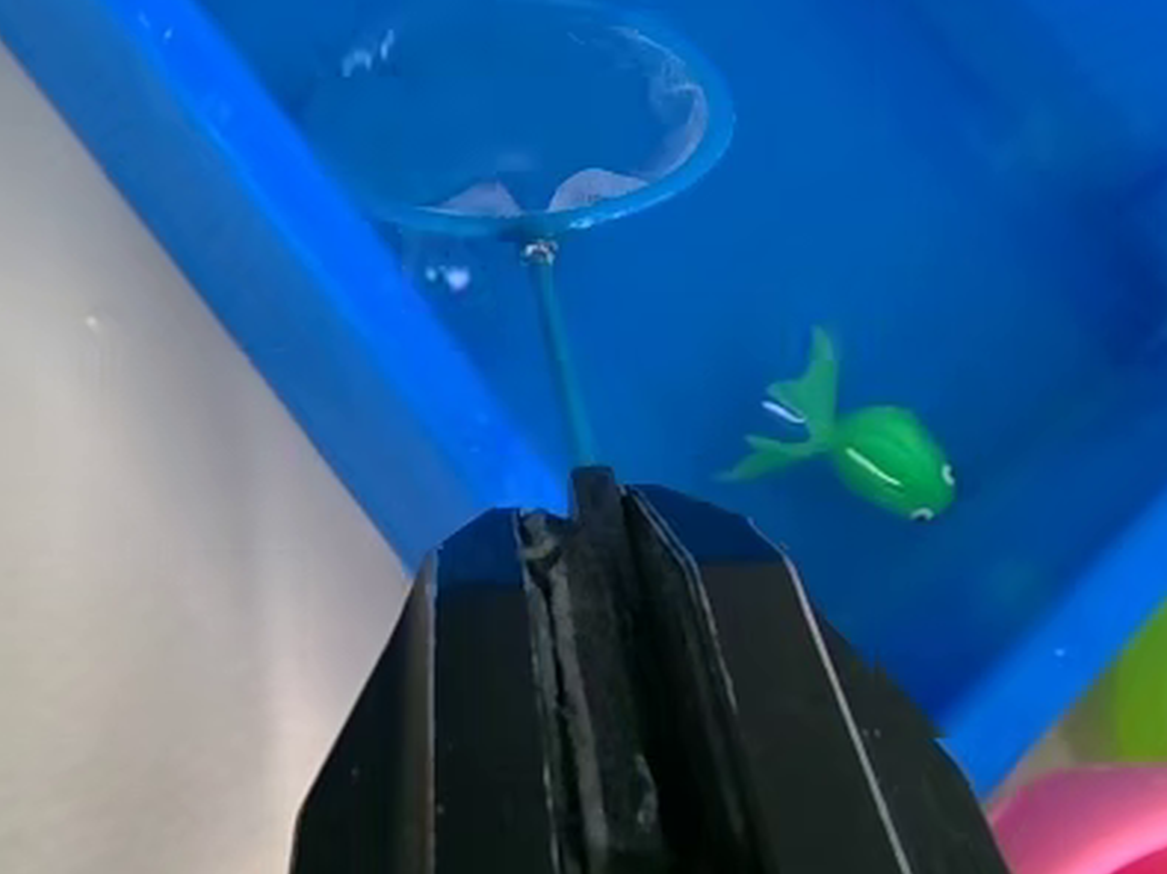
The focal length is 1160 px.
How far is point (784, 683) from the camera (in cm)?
6.6
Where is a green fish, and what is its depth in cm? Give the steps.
Pixel: (881, 450)
Edge pixels: (771, 404), (910, 519)
Size in pixels = √((910 - 771)² + (519 - 404)²) = 180 px
Real size ≈ 3.3 cm
Depth = focal length × real size / size in pixels = 1160 × 3.3 / 180 = 21.3 cm
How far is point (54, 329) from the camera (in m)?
0.20
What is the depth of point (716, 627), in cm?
6.9
